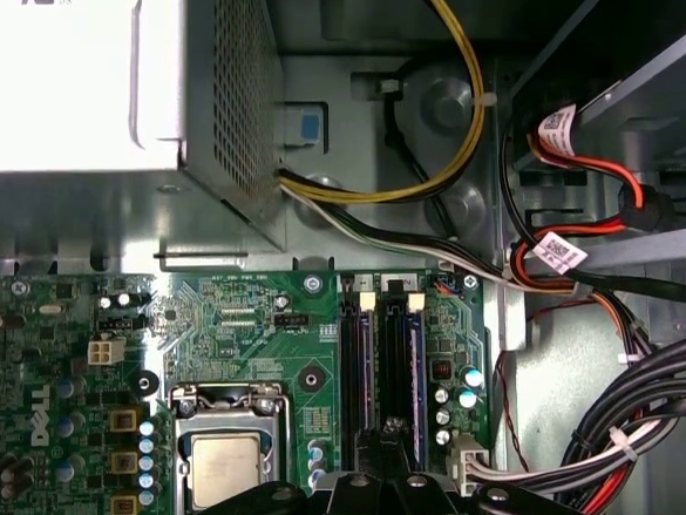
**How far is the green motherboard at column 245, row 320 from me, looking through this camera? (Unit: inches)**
8.4 inches, roughly.

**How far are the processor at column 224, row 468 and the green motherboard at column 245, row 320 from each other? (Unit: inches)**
Best guess: 2.6 inches.

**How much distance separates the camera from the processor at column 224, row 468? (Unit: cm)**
I'd say 20.2 centimetres.

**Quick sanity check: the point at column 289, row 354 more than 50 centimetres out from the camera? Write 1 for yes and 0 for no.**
0

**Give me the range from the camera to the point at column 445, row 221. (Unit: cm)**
Estimated at 22.6 centimetres.

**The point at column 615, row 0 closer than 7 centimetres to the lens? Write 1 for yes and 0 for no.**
0

